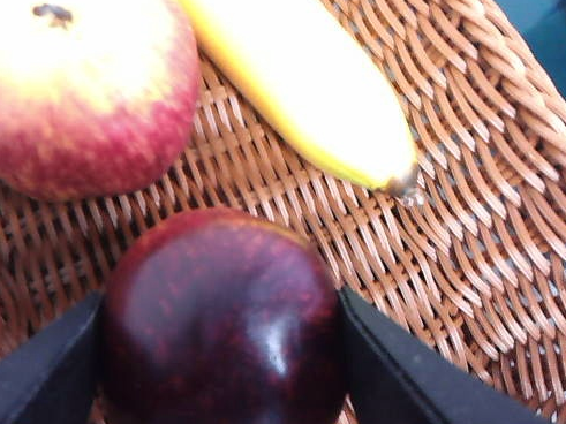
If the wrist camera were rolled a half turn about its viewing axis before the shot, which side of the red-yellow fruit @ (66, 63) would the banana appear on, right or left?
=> left
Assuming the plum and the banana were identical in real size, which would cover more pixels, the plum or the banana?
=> the plum
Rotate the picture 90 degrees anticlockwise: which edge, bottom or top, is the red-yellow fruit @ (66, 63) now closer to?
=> bottom
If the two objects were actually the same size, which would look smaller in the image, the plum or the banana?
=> the banana
